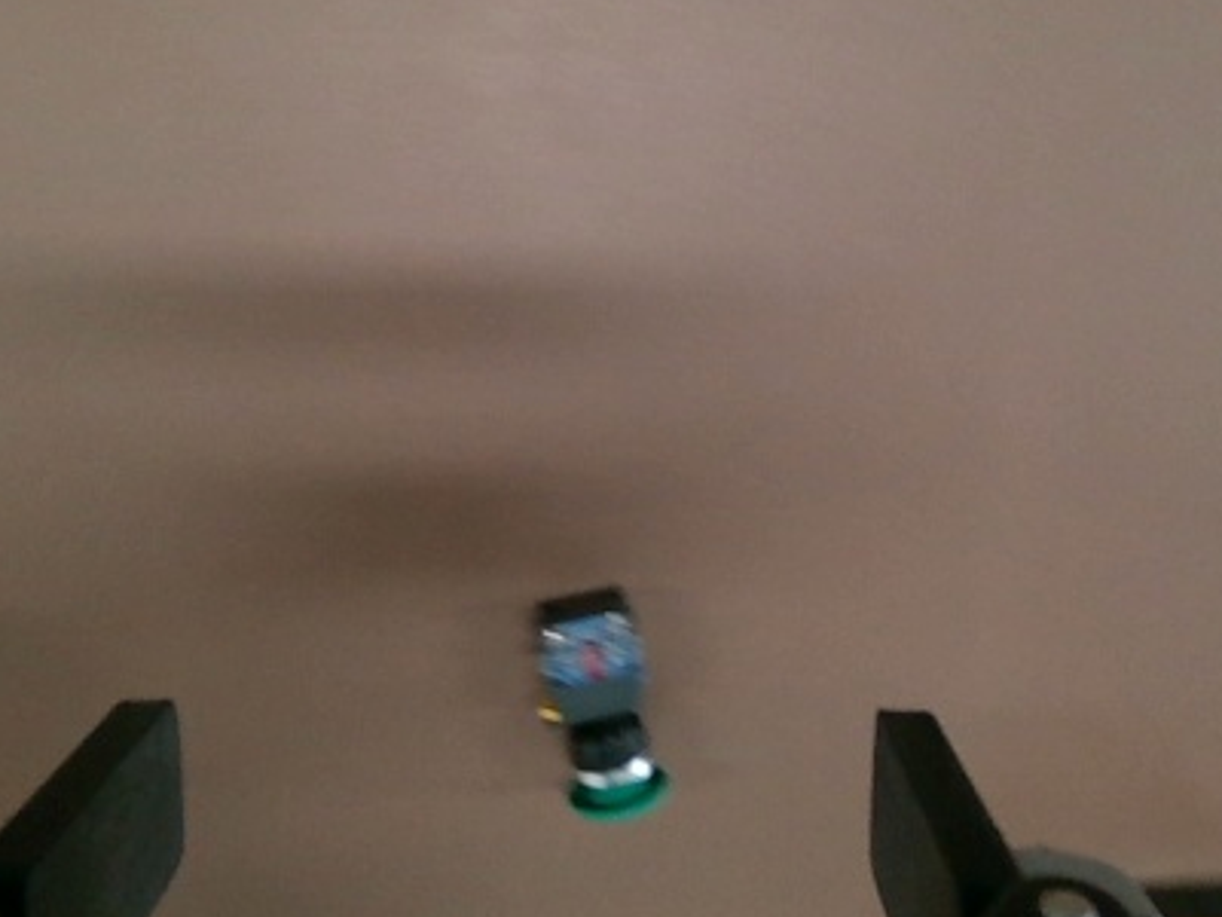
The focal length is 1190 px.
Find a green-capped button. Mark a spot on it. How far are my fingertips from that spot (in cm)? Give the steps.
Where the fingertips would meet: at (537, 741), depth: about 16.4 cm
Green-capped button: at (600, 722), depth: about 43.5 cm
Forward = object depth - fingertip depth = 43.5 - 16.4 = 27.1 cm
Right of the fingertips: about 0.5 cm
Down from the fingertips: about 9.2 cm
Straight-line distance = sqrt(forward^2 + right^2 + down^2) = sqrt(27.1^2 + 0.5^2 + 9.2^2) = 28.6 cm
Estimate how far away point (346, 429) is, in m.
0.433
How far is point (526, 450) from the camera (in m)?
0.441
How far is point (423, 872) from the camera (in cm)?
45.7
